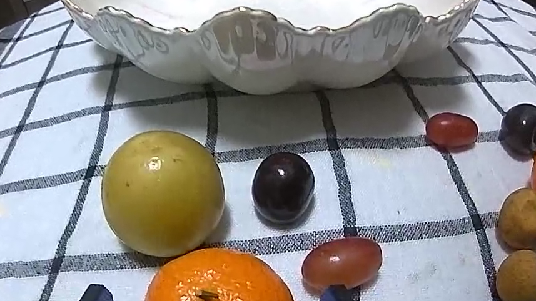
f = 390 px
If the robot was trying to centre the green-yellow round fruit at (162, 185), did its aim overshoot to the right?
yes
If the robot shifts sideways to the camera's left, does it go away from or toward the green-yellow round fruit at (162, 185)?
toward
